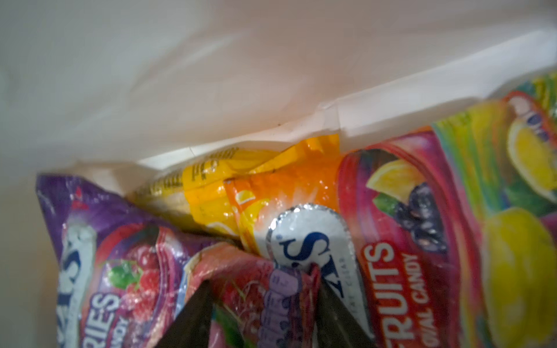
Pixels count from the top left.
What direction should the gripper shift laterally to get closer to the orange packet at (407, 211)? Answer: right
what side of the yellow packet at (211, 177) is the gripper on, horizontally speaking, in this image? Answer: right
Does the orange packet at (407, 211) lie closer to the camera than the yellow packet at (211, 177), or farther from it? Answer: closer
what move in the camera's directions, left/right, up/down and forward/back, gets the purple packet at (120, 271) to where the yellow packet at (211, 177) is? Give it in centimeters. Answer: right: 3.8 cm; up: 4.2 cm; forward: 1.9 cm
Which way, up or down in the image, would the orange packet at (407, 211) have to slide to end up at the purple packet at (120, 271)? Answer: down
